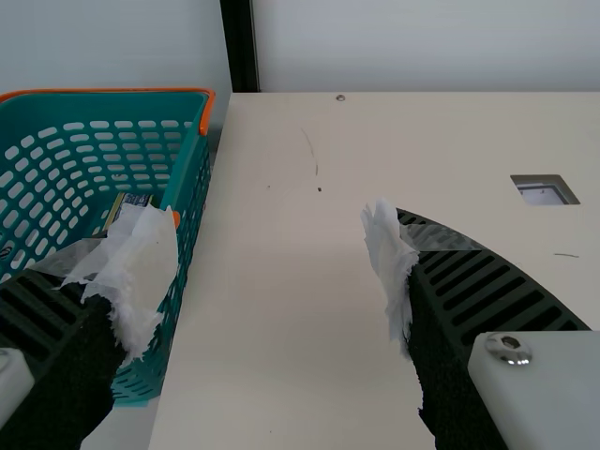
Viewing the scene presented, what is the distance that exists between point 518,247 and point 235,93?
1.473 feet

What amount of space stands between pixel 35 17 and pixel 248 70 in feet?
1.063

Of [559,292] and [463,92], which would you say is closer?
[559,292]

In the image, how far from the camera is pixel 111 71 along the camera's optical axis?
599 millimetres

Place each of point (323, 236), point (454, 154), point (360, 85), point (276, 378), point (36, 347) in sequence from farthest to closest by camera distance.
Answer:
point (360, 85)
point (454, 154)
point (323, 236)
point (276, 378)
point (36, 347)

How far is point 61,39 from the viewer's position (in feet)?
1.847

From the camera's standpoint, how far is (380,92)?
0.575 m

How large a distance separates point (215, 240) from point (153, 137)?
25.6 cm

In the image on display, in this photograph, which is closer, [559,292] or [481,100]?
[559,292]

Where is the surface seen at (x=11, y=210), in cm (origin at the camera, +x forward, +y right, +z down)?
(45.6, -36.3, -1.1)

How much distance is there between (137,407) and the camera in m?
0.349

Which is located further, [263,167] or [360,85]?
[360,85]

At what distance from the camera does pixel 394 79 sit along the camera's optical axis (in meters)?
0.615

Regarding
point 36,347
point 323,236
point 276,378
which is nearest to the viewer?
point 36,347

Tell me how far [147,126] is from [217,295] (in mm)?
324

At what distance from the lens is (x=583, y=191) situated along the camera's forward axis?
0.426 m

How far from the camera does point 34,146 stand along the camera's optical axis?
49.1cm

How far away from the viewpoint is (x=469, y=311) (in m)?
0.080

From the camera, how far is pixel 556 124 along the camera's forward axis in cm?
51.7

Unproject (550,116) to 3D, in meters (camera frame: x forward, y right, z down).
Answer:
(0.529, 0.367, -0.150)

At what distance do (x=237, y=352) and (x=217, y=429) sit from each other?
0.057m

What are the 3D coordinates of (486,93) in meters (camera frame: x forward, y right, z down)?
(0.574, 0.294, -0.199)

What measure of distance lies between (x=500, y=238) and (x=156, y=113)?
470mm
